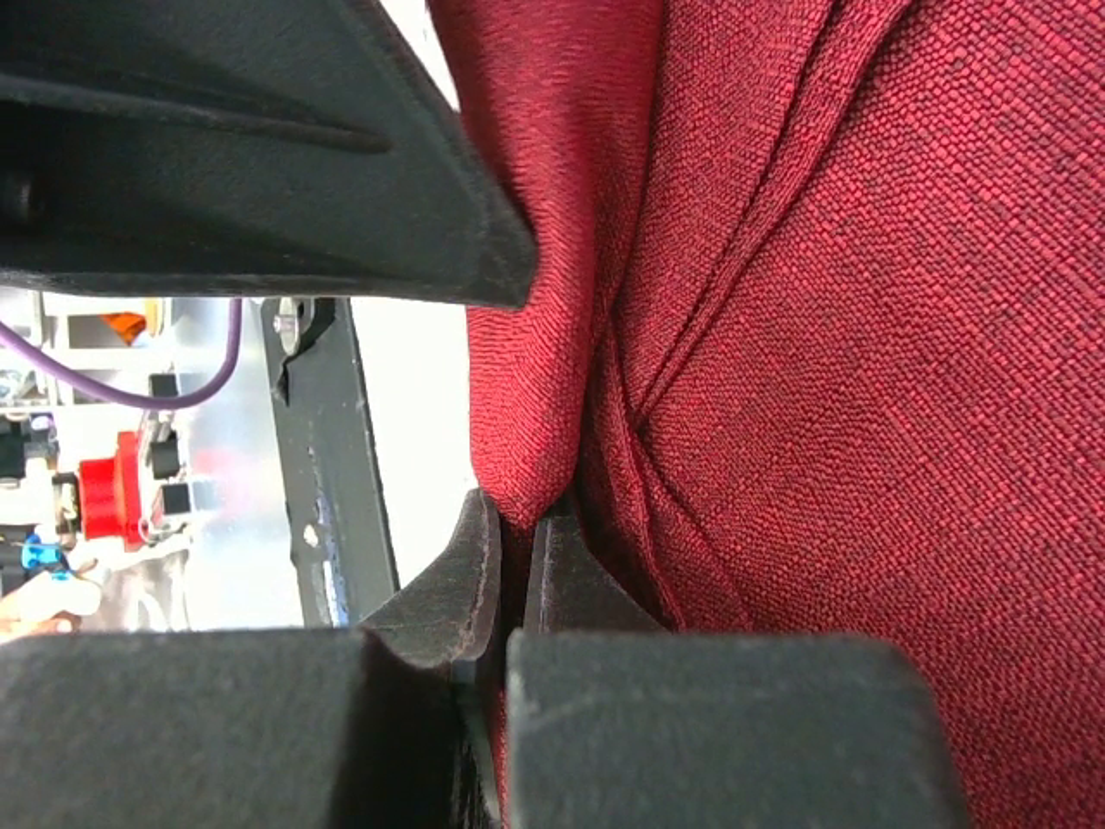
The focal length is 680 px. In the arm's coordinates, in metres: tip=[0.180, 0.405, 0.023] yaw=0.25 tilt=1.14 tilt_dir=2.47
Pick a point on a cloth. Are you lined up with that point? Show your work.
Cloth: pixel (803, 361)
Going straight down, the gripper lands at: (572, 501)
Gap right in the image ≈ 0.061 m
Gap up in the image ≈ 0.031 m
Image right, in the arm's axes = (cos(yaw), sin(yaw)) = (cos(0.25), sin(0.25)) = (0.969, 0.247)
Image up, in the arm's axes = (-sin(yaw), cos(yaw)) = (-0.247, 0.969)
Move = gap right × image right + gap up × image up = 0.061 × (0.969, 0.247) + 0.031 × (-0.247, 0.969) = (0.051, 0.045) m
Goal = tip + move = (0.180, 0.405) + (0.051, 0.045) = (0.231, 0.450) m
Distance to move = √(0.051² + 0.045²) = 0.068 m
Lined up (within 0.02 m)? 0.068 ≥ 0.02, so no
